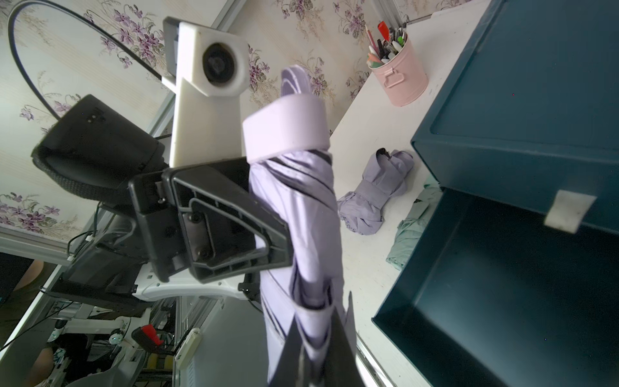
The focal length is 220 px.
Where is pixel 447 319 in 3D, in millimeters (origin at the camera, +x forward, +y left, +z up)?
(232, -145, -126)

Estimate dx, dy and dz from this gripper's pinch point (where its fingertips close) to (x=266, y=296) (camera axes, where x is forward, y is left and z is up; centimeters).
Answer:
(0.7, 2.2, 0.5)

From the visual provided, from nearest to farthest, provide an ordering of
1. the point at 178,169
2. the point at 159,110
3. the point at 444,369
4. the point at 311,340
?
the point at 311,340 → the point at 178,169 → the point at 444,369 → the point at 159,110

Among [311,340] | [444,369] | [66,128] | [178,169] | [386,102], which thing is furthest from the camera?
[386,102]

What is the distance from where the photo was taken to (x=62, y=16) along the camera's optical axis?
0.404m

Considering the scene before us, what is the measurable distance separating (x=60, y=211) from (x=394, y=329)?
2.273 ft

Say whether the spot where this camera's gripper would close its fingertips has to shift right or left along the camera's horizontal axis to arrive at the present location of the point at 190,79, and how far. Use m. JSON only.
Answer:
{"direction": "left", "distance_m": 0.070}

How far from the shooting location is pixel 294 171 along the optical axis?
0.276 ft

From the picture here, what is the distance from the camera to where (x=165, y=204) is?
0.134 m

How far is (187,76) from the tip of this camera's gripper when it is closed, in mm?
136

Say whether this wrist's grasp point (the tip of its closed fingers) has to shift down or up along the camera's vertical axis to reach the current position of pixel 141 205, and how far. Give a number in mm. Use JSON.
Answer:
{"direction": "up", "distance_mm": 43}

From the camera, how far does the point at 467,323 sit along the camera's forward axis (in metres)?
0.219

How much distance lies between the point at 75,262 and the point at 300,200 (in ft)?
1.175

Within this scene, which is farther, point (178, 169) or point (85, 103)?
point (85, 103)

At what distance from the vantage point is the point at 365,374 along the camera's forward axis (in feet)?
1.070

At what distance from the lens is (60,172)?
15.1cm

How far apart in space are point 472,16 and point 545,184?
22.23 inches

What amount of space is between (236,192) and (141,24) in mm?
577

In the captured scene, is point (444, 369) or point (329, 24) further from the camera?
point (329, 24)

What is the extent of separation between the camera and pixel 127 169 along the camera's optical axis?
17.2 centimetres

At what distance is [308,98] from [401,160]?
37.0cm

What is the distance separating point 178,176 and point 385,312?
0.234 meters

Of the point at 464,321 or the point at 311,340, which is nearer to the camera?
the point at 311,340

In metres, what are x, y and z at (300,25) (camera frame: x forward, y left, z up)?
(0.602, 0.031, 0.433)

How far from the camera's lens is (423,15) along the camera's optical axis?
0.656m

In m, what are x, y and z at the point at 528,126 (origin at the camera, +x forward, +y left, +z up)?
(0.125, -0.125, 0.036)

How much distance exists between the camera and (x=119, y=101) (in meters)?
0.476
